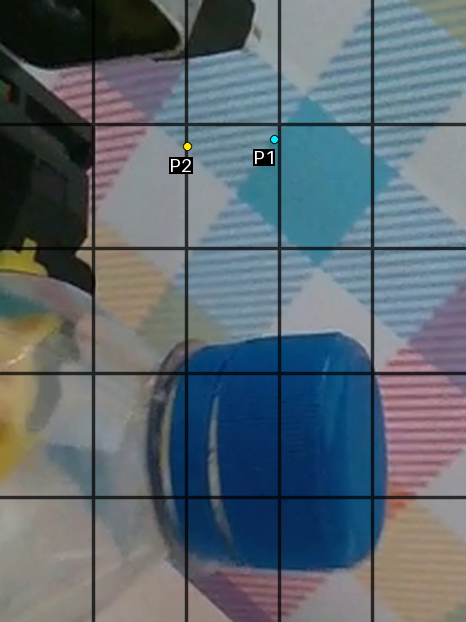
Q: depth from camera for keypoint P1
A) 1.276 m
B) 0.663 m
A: B
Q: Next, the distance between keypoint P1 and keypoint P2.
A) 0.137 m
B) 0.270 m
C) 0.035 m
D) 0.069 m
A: D
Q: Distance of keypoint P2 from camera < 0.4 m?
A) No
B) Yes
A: A
